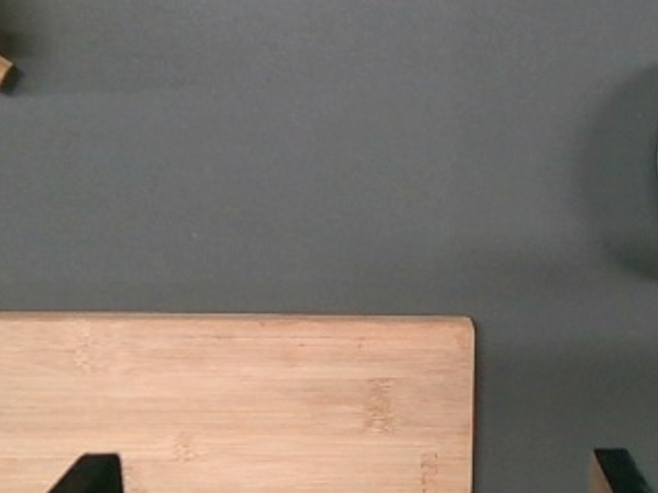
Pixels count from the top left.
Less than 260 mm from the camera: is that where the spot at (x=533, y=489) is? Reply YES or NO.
NO

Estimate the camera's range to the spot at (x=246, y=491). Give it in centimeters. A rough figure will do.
roughly 52 cm

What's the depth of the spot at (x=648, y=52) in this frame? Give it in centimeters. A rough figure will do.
roughly 45 cm

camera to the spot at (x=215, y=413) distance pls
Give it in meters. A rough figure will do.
roughly 0.51 m

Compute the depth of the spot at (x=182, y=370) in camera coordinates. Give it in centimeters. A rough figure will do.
roughly 51 cm

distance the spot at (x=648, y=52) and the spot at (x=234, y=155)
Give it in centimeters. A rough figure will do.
roughly 25 cm

